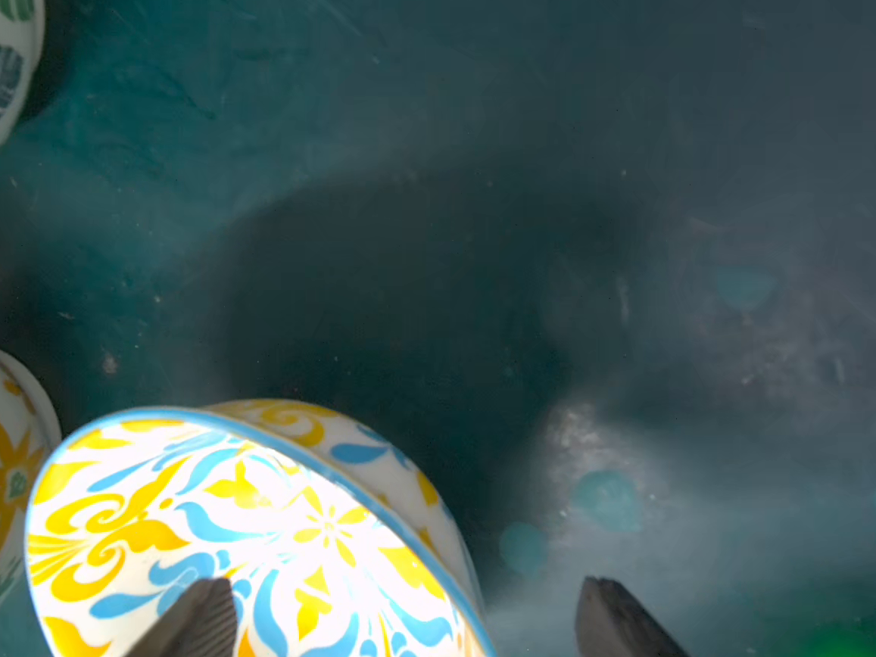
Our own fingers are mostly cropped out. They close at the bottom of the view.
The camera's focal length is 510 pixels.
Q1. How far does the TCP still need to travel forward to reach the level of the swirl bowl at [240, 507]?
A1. The swirl bowl at [240, 507] is 1.5 inches ahead.

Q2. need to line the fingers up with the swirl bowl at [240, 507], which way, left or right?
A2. Left!

